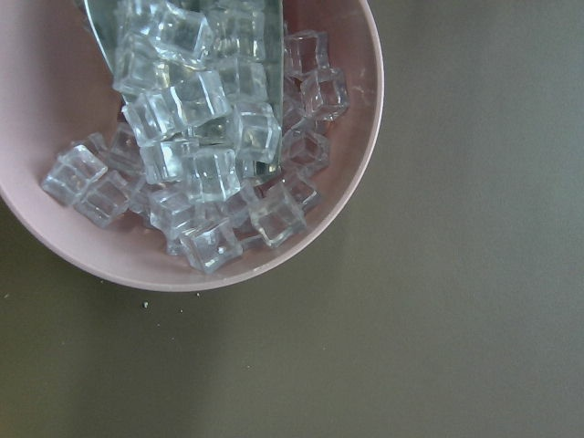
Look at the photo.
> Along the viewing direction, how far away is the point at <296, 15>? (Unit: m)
around 0.255 meters
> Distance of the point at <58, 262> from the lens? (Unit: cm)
around 29.8 centimeters
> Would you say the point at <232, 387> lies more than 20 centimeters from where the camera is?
yes
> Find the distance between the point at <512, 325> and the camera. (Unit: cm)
around 29.8 centimeters
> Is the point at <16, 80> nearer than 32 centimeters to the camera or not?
yes
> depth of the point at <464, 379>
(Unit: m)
around 0.298 meters
